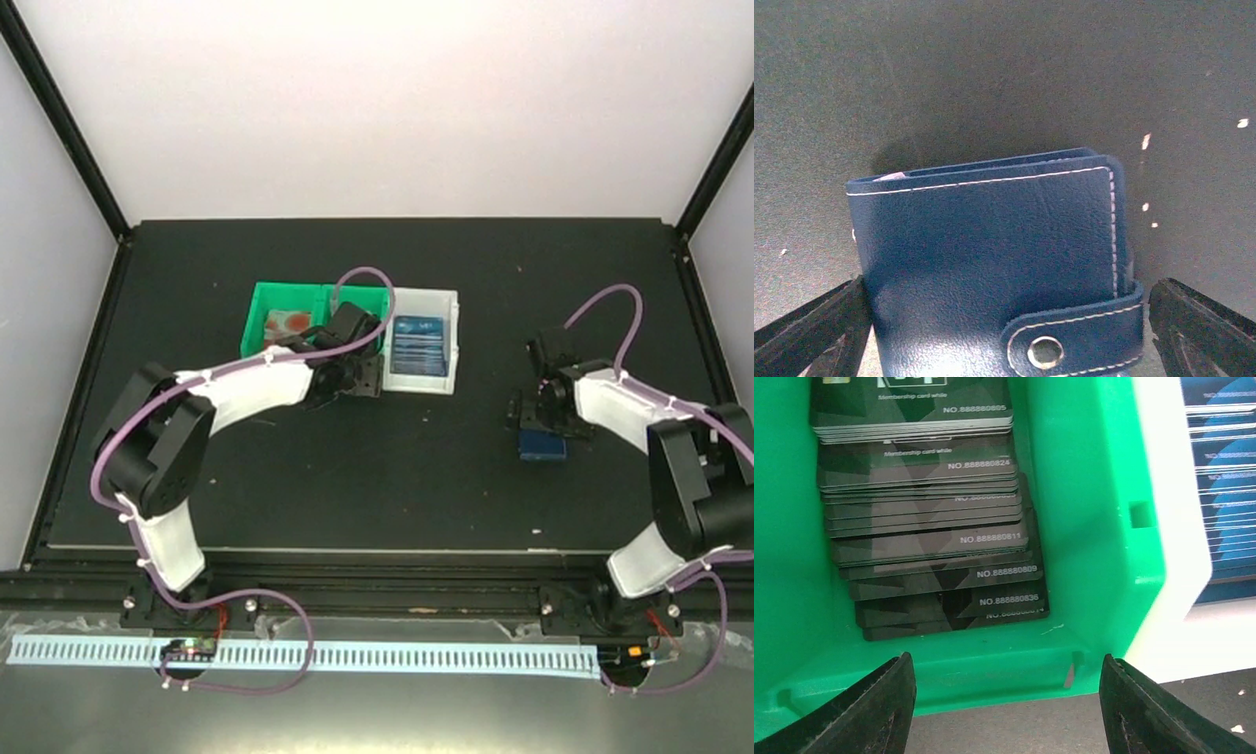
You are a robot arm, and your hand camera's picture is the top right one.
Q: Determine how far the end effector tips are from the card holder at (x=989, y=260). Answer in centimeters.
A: Close to 2.3 cm.
